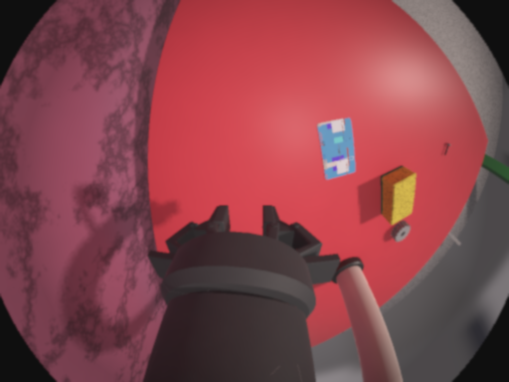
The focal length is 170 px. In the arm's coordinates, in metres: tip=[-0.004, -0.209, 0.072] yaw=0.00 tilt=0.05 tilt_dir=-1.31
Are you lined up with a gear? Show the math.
Gear: at (399, 229)
Going straight down, the gripper lands at: (249, 172)
Gap right in the picture: about 0.329 m
Gap up in the picture: about -0.122 m
Picture right, in the arm's axes = (cos(yaw), sin(yaw)) = (cos(0.00), sin(0.00)) = (1.000, 0.000)
Picture up, in the arm's axes = (-sin(yaw), cos(yaw)) = (0.000, 1.000)
Move = gap right * picture right + gap up * picture up = 0.329 * (1.000, 0.000) + (-0.122) * (0.000, 1.000) = (0.329, -0.122) m
New position = tip + move = (-0.004, -0.209) + (0.329, -0.122) = (0.325, -0.331) m
Distance to move = sqrt(0.329^2 + (-0.122)^2) = 0.351 m
Lined up (within 0.02 m)? 0.351 >= 0.02, so no
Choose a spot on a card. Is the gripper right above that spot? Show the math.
Card: at (337, 147)
Going straight down, the gripper lands at: (249, 172)
Gap right in the picture: about 0.127 m
Gap up in the picture: about 0.039 m
Picture right, in the arm's axes = (cos(yaw), sin(yaw)) = (cos(0.00), sin(0.00)) = (1.000, 0.000)
Picture up, in the arm's axes = (-sin(yaw), cos(yaw)) = (0.000, 1.000)
Move = gap right * picture right + gap up * picture up = 0.127 * (1.000, 0.000) + 0.039 * (0.000, 1.000) = (0.127, 0.039) m
New position = tip + move = (-0.004, -0.209) + (0.127, 0.039) = (0.123, -0.170) m
Distance to move = sqrt(0.127^2 + 0.039^2) = 0.133 m
Lined up (within 0.02 m)? 0.133 >= 0.02, so no
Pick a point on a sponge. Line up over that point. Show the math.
Sponge: at (397, 194)
Going straight down, the gripper lands at: (249, 172)
Gap right in the picture: about 0.239 m
Gap up in the picture: about -0.018 m
Picture right, in the arm's axes = (cos(yaw), sin(yaw)) = (cos(0.00), sin(0.00)) = (1.000, 0.000)
Picture up, in the arm's axes = (-sin(yaw), cos(yaw)) = (0.000, 1.000)
Move = gap right * picture right + gap up * picture up = 0.239 * (1.000, 0.000) + (-0.018) * (0.000, 1.000) = (0.239, -0.018) m
New position = tip + move = (-0.004, -0.209) + (0.239, -0.018) = (0.235, -0.227) m
Distance to move = sqrt(0.239^2 + (-0.018)^2) = 0.240 m
Lined up before the move (within 0.02 m)? 0.240 >= 0.02, so no
